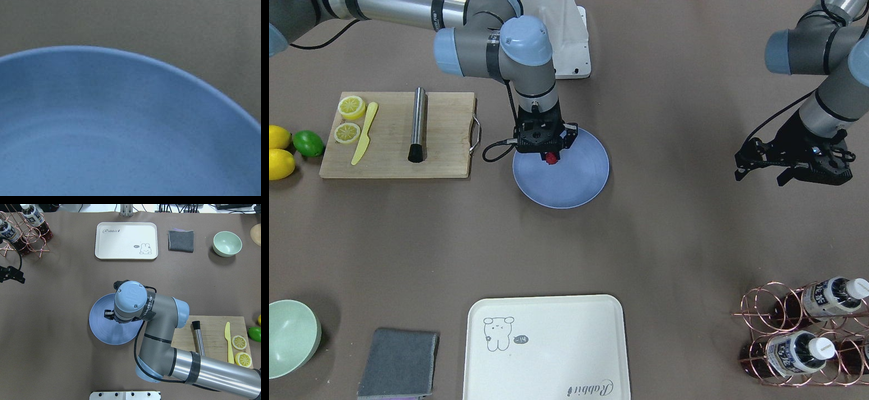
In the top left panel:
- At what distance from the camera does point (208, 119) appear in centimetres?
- 18.6 centimetres.
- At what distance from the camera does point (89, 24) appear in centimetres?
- 20.4 centimetres.
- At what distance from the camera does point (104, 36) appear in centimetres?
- 20.2 centimetres.
